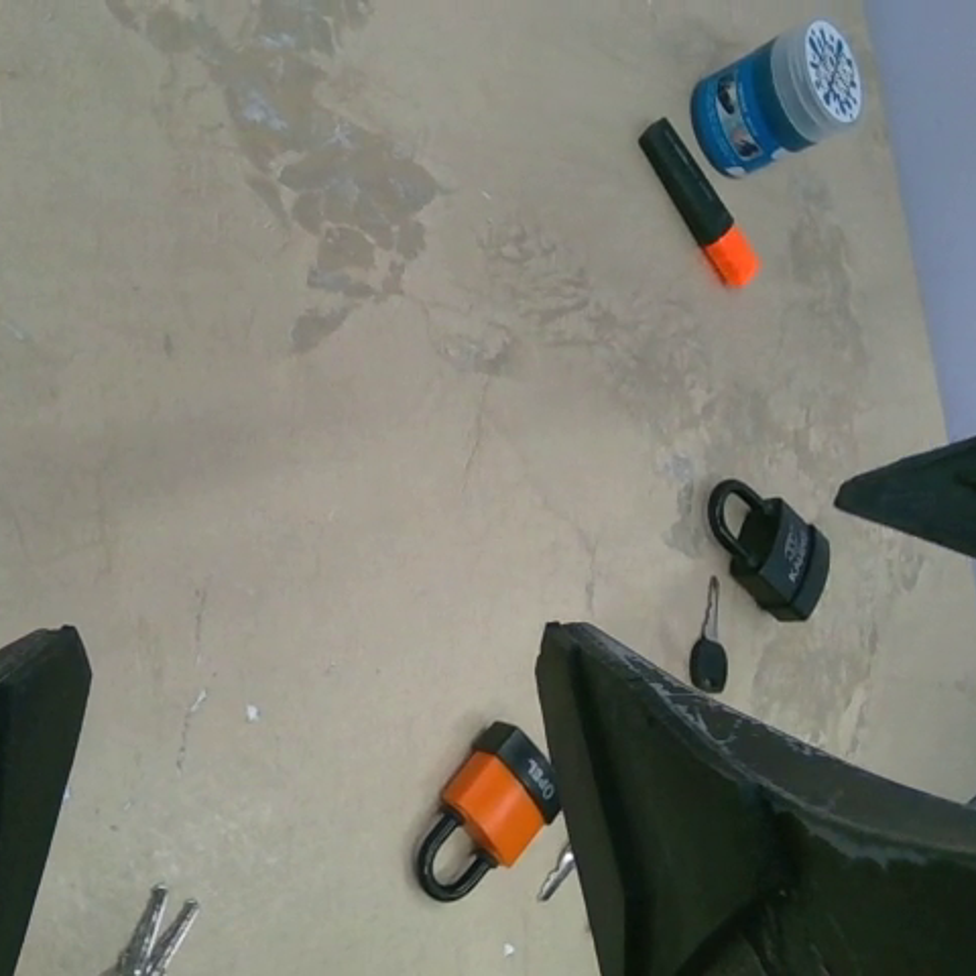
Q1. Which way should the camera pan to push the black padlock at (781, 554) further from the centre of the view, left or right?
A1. left

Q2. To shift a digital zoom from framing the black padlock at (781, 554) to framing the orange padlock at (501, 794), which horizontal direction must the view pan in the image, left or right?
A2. left

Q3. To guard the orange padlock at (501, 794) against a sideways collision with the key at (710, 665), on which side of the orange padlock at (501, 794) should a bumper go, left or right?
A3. right

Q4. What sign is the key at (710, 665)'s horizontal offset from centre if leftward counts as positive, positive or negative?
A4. negative

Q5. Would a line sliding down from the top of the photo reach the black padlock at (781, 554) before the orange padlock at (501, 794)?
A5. yes

